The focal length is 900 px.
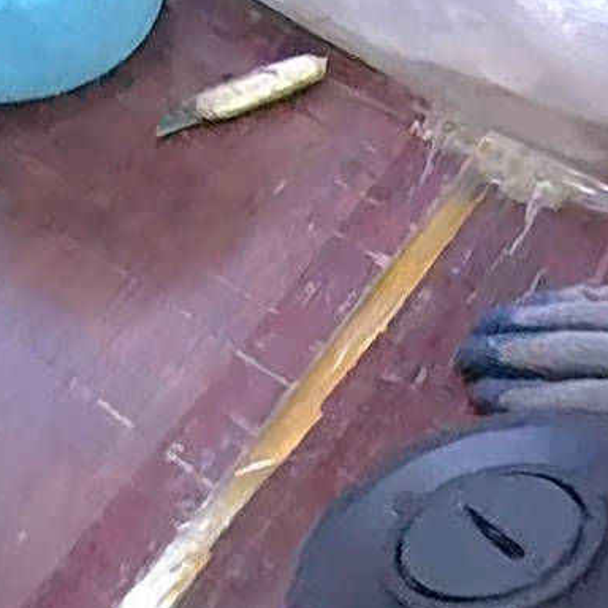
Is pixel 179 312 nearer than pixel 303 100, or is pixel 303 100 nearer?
pixel 179 312

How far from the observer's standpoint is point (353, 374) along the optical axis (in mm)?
446

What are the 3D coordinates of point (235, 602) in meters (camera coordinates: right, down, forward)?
(-0.029, 0.126, 0.387)

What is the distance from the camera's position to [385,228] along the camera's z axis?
490 mm

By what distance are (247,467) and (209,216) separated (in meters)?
0.145

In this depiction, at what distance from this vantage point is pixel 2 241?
0.488 m

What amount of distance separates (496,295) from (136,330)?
18.7 cm

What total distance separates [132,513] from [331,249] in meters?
0.170

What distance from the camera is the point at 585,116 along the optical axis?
1.739 ft

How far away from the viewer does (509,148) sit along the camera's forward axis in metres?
0.521

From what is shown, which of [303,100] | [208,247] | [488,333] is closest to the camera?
[488,333]

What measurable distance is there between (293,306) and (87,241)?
0.120 meters

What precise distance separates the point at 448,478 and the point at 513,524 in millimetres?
38

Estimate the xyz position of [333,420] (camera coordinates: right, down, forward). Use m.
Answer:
(0.014, 0.055, 0.431)

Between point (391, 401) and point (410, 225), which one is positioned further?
point (410, 225)

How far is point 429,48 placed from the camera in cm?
52.8

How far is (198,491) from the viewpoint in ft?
1.354

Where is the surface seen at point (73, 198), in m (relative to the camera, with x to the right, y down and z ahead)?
(-0.129, -0.059, 0.504)

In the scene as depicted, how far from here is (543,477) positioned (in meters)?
0.294

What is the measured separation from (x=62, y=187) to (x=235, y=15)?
17.2cm

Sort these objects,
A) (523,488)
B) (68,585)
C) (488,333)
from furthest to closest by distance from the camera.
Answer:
(488,333)
(68,585)
(523,488)

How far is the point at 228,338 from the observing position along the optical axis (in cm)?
45.5

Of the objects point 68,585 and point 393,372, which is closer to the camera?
point 68,585
